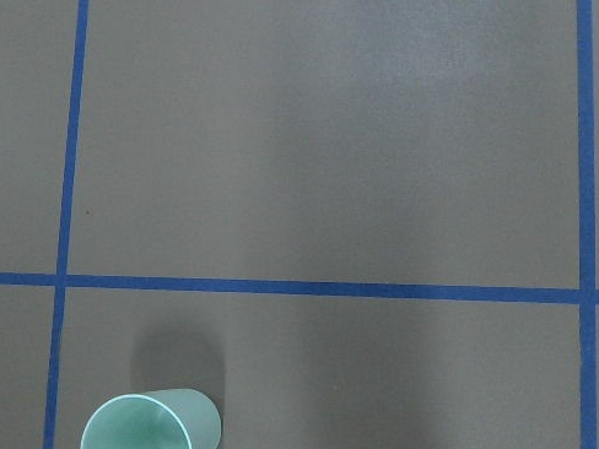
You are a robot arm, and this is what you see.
pixel (592, 416) depth (from camera):
15.0 inches.
lens-to-pixel (183, 373) distance:
17.3 inches.
pixel (422, 88) z distance from camera:
16.8 inches.
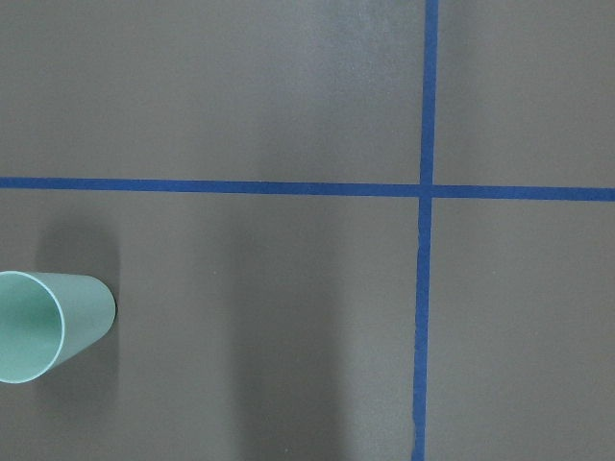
pixel (208, 297) depth (from camera):
14.7 inches.
lens-to-pixel (401, 101) distance:
14.1 inches.
pixel (485, 357) z distance from camera:
13.7 inches.
